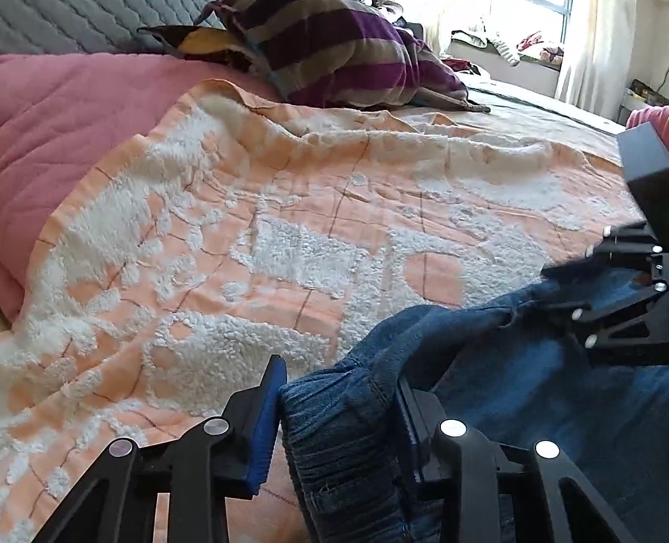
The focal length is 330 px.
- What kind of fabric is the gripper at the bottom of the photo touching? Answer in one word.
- Denim
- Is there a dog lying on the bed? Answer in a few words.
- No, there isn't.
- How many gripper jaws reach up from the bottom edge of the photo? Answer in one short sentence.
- There are two jaws.
- I need to know if the spot at pixel <308, 333> is closer than 10 cm to the camera. (Y/N)
- N
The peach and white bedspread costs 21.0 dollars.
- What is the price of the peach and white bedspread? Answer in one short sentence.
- The bedspread costs 21.0 dollars.
- between the spot at pixel <189, 38> and the bed at <522, 112> which is further from camera
- the bed at <522, 112>
- How do the spot at pixel <589, 255> and the spot at pixel <561, 189> compare, which is closer to the camera?
- the spot at pixel <589, 255>
- For this image, determine the depth of the spot at pixel <468, 390>. No need to be exact.
- 13 cm
